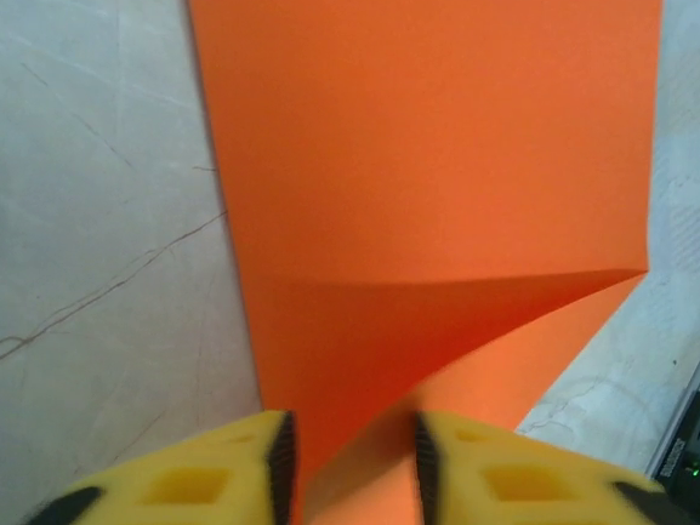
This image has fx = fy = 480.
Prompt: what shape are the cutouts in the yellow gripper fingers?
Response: they look roughly rectangular, though they're blurry.

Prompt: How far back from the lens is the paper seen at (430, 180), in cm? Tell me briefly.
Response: 10.5 cm.

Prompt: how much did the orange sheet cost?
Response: can't tell from the photo

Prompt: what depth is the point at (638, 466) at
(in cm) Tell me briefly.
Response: Approximately 31.5 cm.

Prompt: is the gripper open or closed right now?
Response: it's open, with a clear gap between the two fingers.

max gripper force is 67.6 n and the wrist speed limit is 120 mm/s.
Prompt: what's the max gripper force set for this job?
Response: 67.6 n

